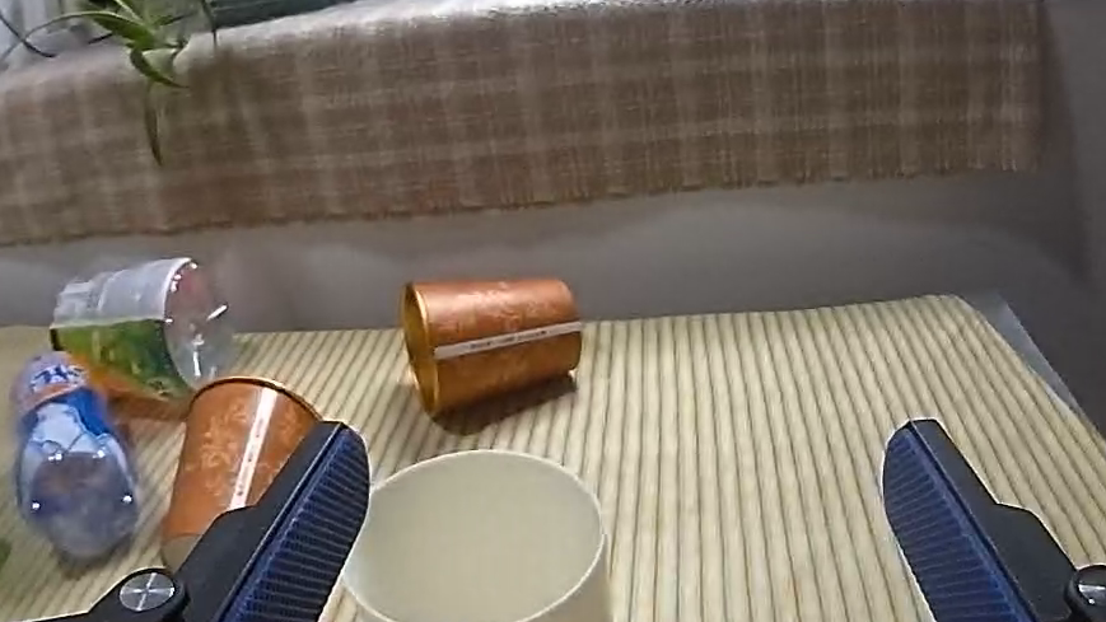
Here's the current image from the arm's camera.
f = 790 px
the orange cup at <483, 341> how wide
~5.8cm
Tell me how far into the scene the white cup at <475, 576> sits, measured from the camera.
~22.9cm
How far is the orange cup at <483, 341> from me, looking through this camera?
~37.8cm
